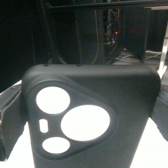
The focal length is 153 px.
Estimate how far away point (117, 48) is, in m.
2.022
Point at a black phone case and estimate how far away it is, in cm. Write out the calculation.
Position in the image: (90, 118)
Edges: (27, 116), (148, 116)
Span in the image = 148 - 27 = 121 px
True span: about 7.1 cm
Distance = focal length * true span / span in the image = 153 * 7.1 / 121 = 9.0 cm
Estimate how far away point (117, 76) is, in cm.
8.0
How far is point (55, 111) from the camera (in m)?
0.084
